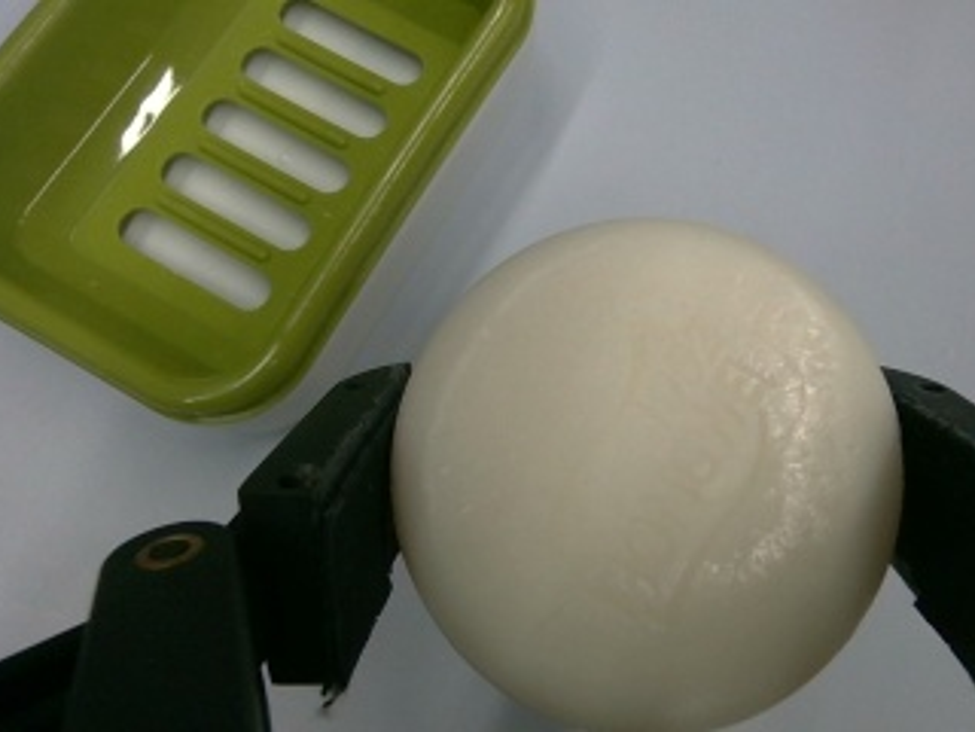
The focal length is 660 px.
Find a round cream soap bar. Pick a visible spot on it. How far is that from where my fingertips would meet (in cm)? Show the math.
Where the fingertips would meet: pixel (632, 410), depth ≈ 11.4 cm
Round cream soap bar: pixel (650, 471), depth ≈ 7.4 cm
Forward = object depth − fingertip depth = 7.4 − 11.4 = -4.0 cm
Right of the fingertips ≈ -0.1 cm
Down from the fingertips ≈ 0.4 cm
Straight-line distance = √(forward² + right² + down²) = √((-4.0)² + (-0.1)² + 0.4²) = 4.0 cm
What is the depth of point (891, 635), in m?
0.163
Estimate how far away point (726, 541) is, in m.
0.072
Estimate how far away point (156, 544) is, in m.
0.065
